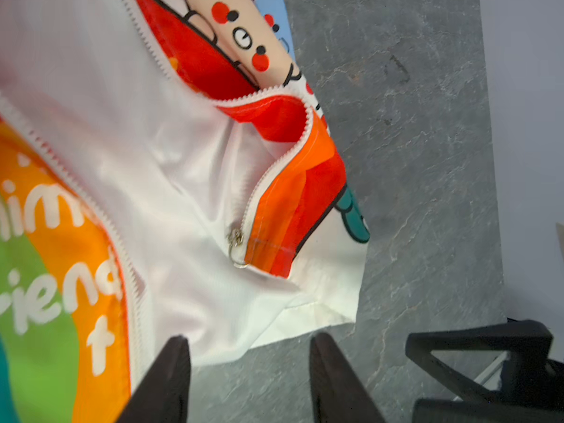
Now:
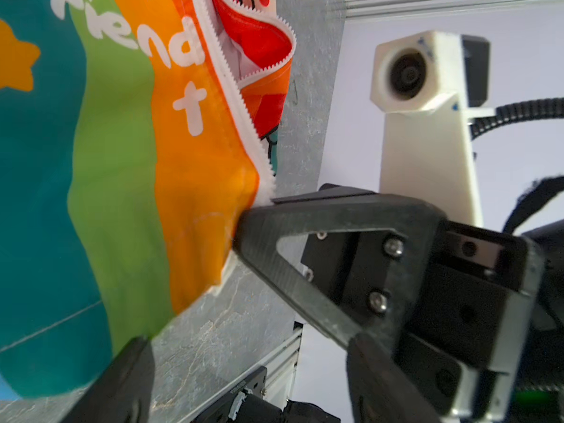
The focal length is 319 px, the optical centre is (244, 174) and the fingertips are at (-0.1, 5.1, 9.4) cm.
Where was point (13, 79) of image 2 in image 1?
out of view
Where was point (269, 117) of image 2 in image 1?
[327, 186]
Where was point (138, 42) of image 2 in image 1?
[63, 300]
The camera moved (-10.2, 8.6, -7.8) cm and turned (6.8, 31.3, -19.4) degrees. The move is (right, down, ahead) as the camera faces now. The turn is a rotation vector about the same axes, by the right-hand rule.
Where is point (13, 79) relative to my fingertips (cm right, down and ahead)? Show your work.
In image 1: out of view, so can't triangulate
Depth ≈ 11.1 cm
Right of the camera ≈ -8.0 cm
Down from the camera ≈ -3.1 cm
From the fingertips = (right, down, depth) - fingertips = (-8.0, -3.1, 11.1) - (-0.1, 5.1, 9.4) = (-7.9, -8.2, 1.7) cm
Between the fingers? no
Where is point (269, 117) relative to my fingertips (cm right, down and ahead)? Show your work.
In image 1: (327, 186)
Lens distortion: small
Without the rotation = (327, 186) rotated by (-6.8, -31.3, 19.4) degrees = (135, 222)
Disparity in x = 135 - 269 = -134 px
Pixels from centre = 135 - 244 = -109 px
Depth = (focal length × move right - pixels from centre × move ahead) / disparity = (319 × (-10.2) - (-109) × (-7.8)) / (-134) = (-3253.8 - 850.2) / (-134) = -4104 / (-134) = 30.6 cm
Right of the camera ≈ 2.5 cm
Down from the camera ≈ -5.1 cm
From the fingertips = (right, down, depth) - fingertips = (2.5, -5.1, 30.6) - (-0.1, 5.1, 9.4) = (2.6, -10.2, 21.2) cm
Between the fingers? no
